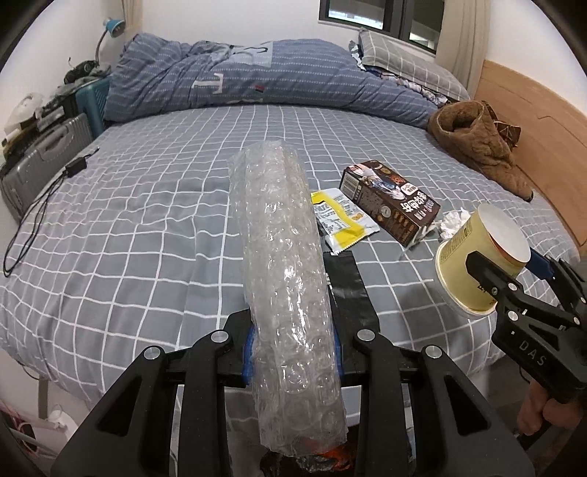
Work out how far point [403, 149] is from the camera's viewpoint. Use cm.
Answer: 59.4 cm
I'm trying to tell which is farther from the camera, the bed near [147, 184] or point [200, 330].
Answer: The bed near [147, 184]
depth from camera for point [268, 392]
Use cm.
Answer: 6.7 cm
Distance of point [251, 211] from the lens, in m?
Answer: 0.100 m
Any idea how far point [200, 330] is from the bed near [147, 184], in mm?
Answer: 313 mm
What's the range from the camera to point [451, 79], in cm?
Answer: 72.9 cm
